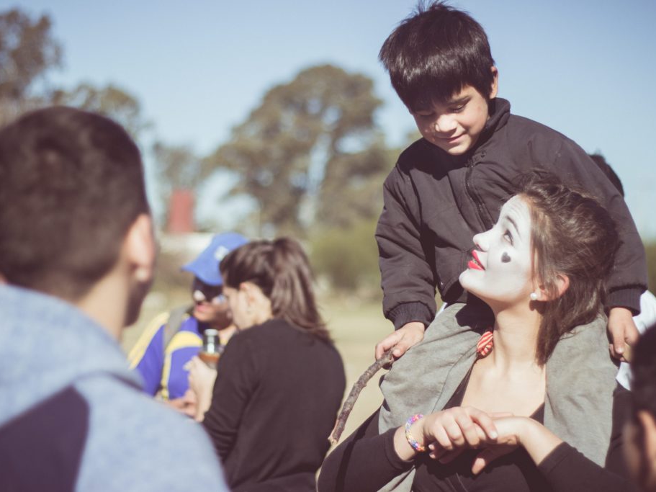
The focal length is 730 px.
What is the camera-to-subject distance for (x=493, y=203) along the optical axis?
2.77 metres

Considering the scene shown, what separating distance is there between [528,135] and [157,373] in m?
2.84

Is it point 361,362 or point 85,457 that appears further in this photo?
point 361,362

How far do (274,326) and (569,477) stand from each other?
2.08 meters

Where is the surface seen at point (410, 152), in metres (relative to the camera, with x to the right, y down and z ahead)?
(0.35, -0.39, 3.07)

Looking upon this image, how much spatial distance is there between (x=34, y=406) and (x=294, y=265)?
2.92m

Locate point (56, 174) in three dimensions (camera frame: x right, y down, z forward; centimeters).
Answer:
(-55, -15, 148)

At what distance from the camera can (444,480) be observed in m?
2.38

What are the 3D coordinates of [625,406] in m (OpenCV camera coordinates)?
(0.90, 0.49, 2.22)

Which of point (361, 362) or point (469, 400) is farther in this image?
point (361, 362)

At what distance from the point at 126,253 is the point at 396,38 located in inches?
76.6

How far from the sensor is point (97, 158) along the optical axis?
1.52 meters

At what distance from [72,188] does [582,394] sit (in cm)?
163

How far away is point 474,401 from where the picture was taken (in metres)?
2.49

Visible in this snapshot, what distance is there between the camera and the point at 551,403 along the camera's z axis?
2.32 meters

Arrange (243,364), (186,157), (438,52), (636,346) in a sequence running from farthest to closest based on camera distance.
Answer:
(186,157), (243,364), (438,52), (636,346)

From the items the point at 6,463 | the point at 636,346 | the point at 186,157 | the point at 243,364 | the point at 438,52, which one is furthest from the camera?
the point at 186,157

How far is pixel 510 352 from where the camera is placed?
8.29 ft

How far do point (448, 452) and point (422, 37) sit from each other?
5.49ft

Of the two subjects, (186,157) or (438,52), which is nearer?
(438,52)

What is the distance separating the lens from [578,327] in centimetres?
246

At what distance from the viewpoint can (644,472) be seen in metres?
1.52

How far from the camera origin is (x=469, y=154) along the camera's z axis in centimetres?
289
